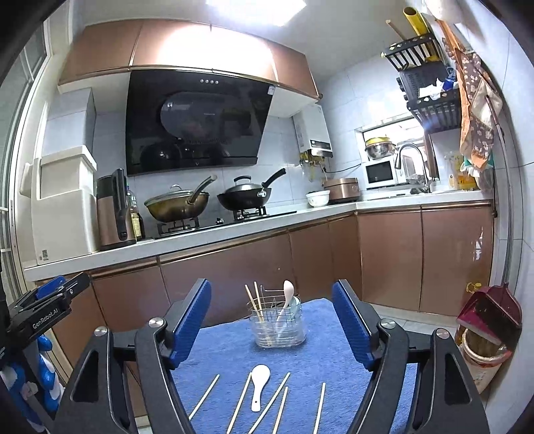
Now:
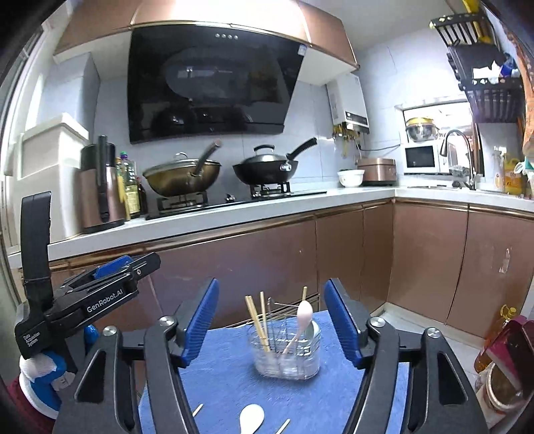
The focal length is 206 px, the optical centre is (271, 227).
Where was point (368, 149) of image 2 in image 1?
[333, 171]
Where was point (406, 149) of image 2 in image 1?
[367, 167]
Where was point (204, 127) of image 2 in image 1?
[189, 162]
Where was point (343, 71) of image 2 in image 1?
[307, 103]
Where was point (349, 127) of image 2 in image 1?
[314, 153]
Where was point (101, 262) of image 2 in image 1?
[121, 273]
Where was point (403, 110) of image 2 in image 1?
[362, 132]
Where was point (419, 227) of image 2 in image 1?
[380, 232]
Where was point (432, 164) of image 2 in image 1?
[391, 177]
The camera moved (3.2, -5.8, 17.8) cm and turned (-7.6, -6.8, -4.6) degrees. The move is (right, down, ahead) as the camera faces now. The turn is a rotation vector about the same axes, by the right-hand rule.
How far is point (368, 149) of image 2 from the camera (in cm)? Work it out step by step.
In image 1: (333, 171)
Lens distortion: too large to triangulate
Depth ~ 158.1 cm
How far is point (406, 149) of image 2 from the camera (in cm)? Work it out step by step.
In image 1: (367, 167)
Lens distortion: too large to triangulate
Depth ~ 127.5 cm
